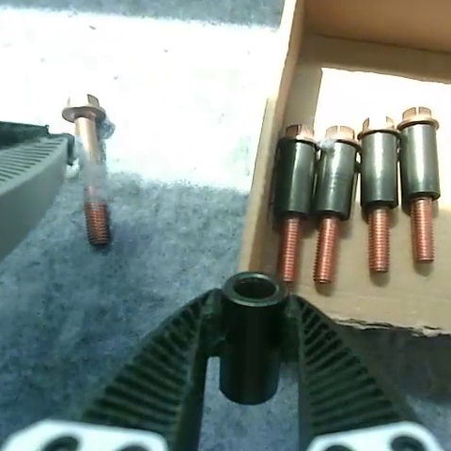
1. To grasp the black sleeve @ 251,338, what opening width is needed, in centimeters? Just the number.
1.5
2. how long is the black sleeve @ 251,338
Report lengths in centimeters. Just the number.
3.6
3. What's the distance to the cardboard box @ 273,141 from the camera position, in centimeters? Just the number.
18.0
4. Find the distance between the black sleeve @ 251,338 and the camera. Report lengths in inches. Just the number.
4.4
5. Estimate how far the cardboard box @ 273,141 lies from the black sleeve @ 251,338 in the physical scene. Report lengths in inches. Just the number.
3.7
